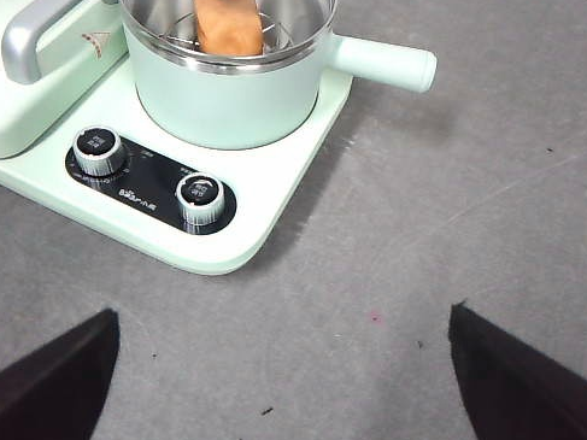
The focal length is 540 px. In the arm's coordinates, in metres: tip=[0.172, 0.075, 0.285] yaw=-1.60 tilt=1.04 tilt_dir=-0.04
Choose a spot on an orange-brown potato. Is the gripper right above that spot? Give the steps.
Orange-brown potato: at (227, 22)
Spot straight below the gripper: below the picture
Error right in the picture ≈ -0.039 m
Error up in the picture ≈ 0.289 m
Picture right, in the arm's axes = (cos(yaw), sin(yaw)) = (cos(-1.60), sin(-1.60)) = (-0.029, -1.000)
Picture up, in the arm's axes = (-sin(yaw), cos(yaw)) = (1.000, -0.029)
Move = error right × picture right + error up × picture up = -0.039 × (-0.029, -1.000) + 0.289 × (1.000, -0.029) = (0.290, 0.031) m
New position = tip + move = (0.172, 0.075) + (0.290, 0.031) = (0.462, 0.106) m
Distance to move = √(0.290² + 0.031²) = 0.292 m
Lined up (within 0.02 m)? 0.292 ≥ 0.02, so no
